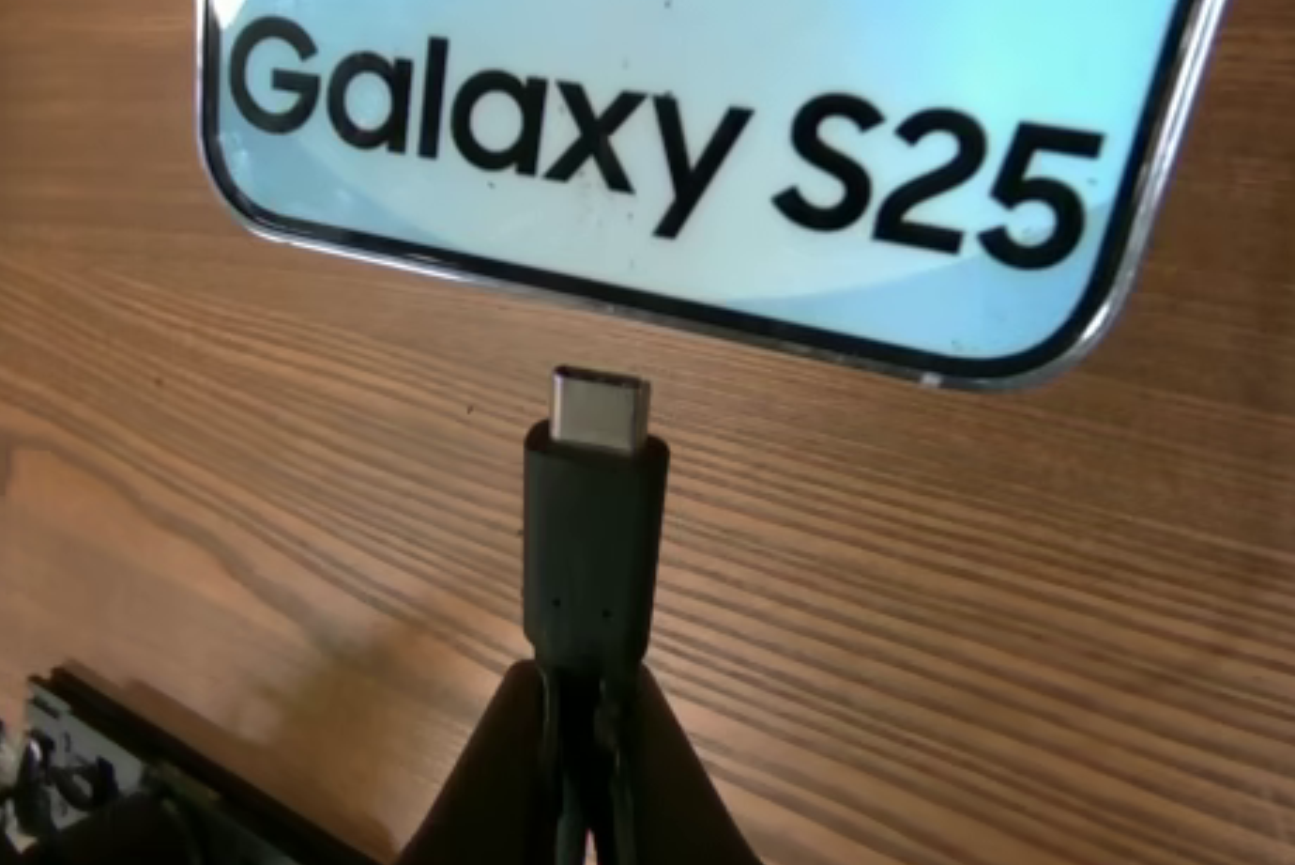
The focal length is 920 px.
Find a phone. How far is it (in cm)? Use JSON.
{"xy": [705, 63], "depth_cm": 6.2}
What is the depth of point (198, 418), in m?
0.455
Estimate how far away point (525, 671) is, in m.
0.087
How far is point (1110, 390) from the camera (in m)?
0.256
